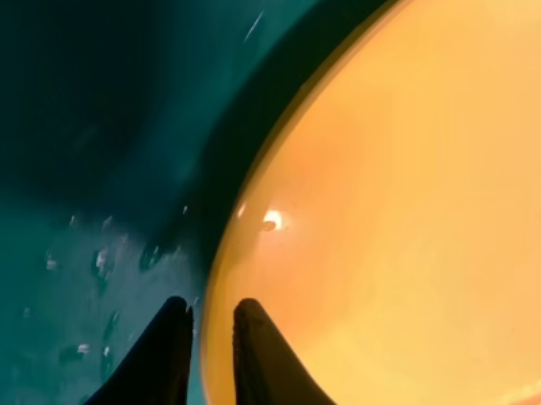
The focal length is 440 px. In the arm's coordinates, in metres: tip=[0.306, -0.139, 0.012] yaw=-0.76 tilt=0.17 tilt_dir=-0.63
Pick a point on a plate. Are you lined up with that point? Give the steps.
Plate: pixel (427, 175)
Where the gripper would land: (198, 275)
Gap right in the picture: about 0.055 m
Gap up in the picture: about 0.025 m
Picture right, in the arm's axes = (cos(yaw), sin(yaw)) = (cos(-0.76), sin(-0.76)) = (0.725, -0.689)
Picture up, in the arm's axes = (-sin(yaw), cos(yaw)) = (0.689, 0.725)
Move = gap right * picture right + gap up * picture up = 0.055 * (0.725, -0.689) + 0.025 * (0.689, 0.725) = (0.057, -0.020) m
Target = tip + move = (0.306, -0.139) + (0.057, -0.020) = (0.363, -0.159) m
Distance to move = sqrt(0.057^2 + (-0.020)^2) = 0.060 m
Lined up (within 0.02 m)? 0.060 >= 0.02, so no
